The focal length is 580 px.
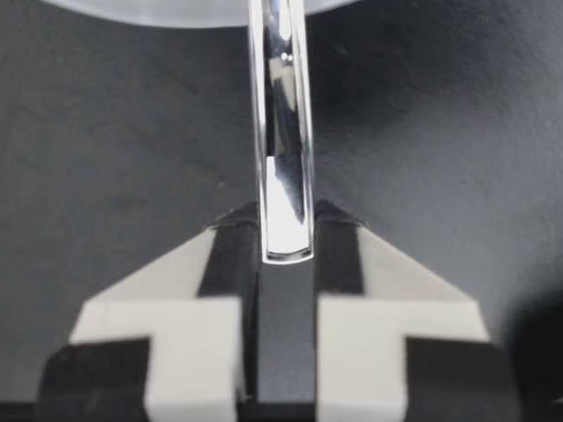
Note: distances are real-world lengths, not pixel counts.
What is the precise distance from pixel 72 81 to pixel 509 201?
15.1cm

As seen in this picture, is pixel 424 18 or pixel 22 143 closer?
pixel 424 18

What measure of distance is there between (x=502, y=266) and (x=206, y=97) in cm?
11.7

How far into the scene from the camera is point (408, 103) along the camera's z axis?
0.592 ft

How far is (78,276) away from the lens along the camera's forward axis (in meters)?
0.24

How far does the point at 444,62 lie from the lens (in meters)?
0.17

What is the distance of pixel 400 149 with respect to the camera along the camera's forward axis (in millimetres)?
188

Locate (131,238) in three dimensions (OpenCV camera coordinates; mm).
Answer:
(-58, 11, 224)

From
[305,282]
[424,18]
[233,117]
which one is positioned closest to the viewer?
[424,18]

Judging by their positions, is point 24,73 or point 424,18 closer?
point 424,18

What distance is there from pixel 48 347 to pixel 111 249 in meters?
0.07

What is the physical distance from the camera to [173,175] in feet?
0.68

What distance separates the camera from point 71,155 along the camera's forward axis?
0.692 ft

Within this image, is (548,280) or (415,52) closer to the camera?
(415,52)

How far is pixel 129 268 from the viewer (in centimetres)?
23.1

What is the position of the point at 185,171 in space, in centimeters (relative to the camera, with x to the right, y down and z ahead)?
(-3.4, -1.4, 20.5)

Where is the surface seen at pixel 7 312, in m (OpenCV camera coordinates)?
(-0.122, 0.045, 0.256)

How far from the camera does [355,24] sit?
6.79 inches

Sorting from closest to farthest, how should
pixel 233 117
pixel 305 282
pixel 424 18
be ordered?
1. pixel 424 18
2. pixel 233 117
3. pixel 305 282

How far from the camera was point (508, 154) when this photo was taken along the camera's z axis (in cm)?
18.2

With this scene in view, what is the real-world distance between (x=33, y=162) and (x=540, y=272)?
18.7cm

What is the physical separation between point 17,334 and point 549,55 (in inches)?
9.50
